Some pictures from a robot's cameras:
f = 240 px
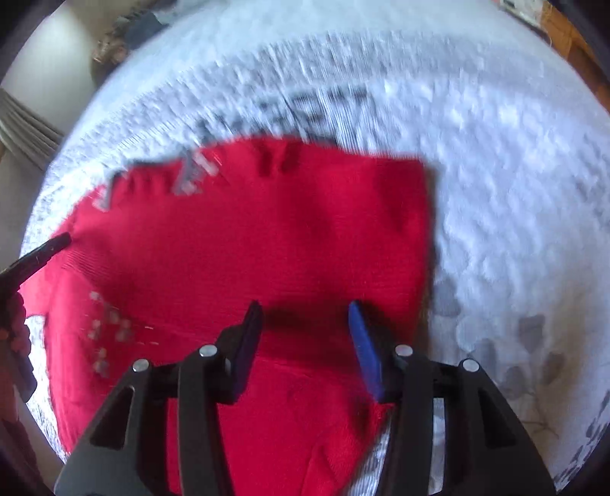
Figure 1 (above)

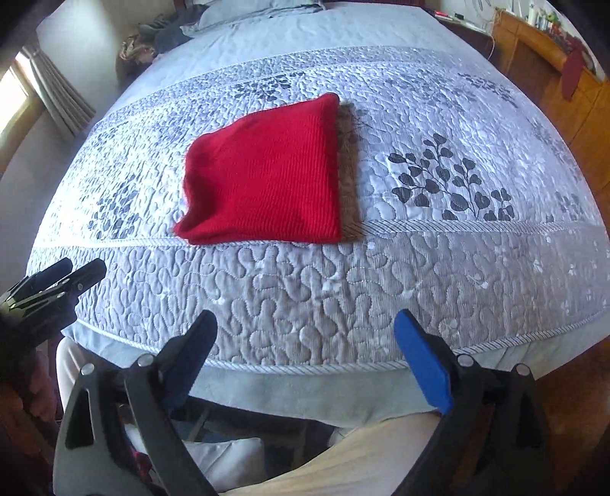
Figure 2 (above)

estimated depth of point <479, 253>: 22.7 cm
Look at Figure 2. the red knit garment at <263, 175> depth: 29.0 cm
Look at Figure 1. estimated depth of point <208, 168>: 18.6 cm
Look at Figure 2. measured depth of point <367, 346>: 22.1 cm
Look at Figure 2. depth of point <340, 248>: 26.4 cm
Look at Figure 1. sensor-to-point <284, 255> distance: 13.6 cm
